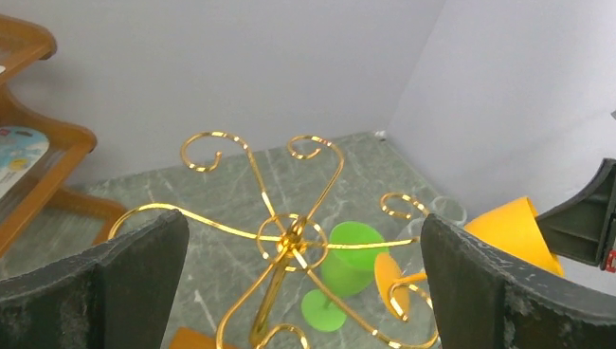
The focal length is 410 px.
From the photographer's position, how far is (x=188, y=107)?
2.419ft

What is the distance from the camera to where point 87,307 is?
0.087 metres

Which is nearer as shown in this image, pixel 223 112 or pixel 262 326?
pixel 262 326

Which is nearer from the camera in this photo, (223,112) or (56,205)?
(56,205)

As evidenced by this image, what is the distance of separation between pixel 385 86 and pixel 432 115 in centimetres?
13.6

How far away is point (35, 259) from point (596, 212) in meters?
0.696

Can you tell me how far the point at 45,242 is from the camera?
61.2cm

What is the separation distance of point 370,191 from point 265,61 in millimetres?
363

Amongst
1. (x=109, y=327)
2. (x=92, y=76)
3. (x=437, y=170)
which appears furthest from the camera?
(x=437, y=170)

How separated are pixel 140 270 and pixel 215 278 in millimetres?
563

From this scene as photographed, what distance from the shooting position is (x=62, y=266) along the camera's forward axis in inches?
3.65

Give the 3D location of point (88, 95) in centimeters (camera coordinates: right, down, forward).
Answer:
(-33.4, -12.1, 62.7)

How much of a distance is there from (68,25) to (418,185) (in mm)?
764

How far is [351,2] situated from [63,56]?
0.494 metres

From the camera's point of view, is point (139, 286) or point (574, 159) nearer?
point (139, 286)

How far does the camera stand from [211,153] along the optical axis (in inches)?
33.23

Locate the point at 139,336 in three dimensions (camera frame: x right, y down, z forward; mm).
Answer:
(-45, 43, 111)

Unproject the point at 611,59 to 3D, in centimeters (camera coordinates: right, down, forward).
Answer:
(52.0, -19.7, 67.5)

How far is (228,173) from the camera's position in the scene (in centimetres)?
83.3

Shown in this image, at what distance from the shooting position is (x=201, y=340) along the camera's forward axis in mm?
549

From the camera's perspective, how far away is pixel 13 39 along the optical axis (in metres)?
0.476

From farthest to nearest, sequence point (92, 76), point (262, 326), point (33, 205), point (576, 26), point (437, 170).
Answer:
point (437, 170), point (576, 26), point (92, 76), point (33, 205), point (262, 326)

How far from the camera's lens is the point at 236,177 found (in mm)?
830
